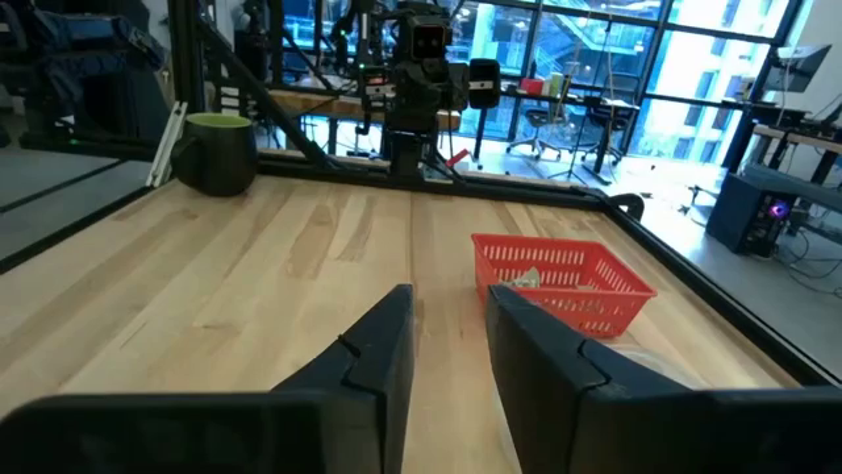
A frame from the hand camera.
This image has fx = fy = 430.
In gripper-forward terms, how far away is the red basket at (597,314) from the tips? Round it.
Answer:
Something like 24 centimeters.
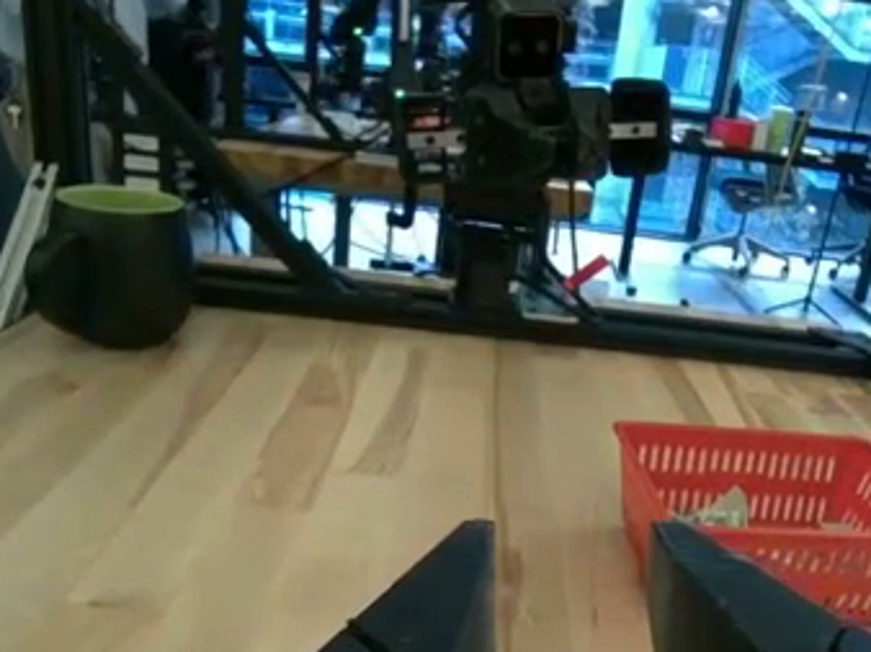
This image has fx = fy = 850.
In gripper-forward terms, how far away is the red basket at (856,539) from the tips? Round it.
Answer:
Something like 23 centimeters.
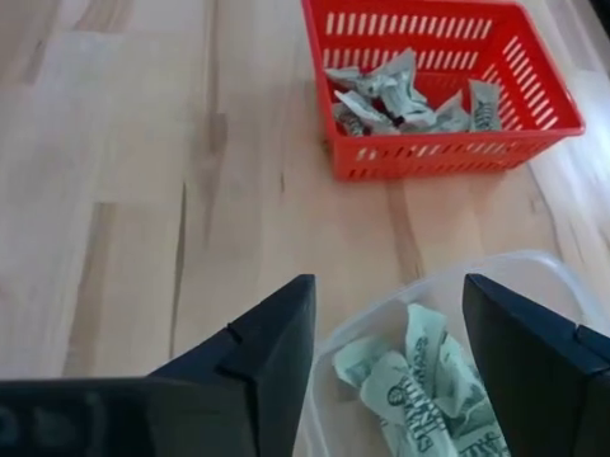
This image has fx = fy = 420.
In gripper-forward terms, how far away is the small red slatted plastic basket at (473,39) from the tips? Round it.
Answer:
Something like 22 centimeters.
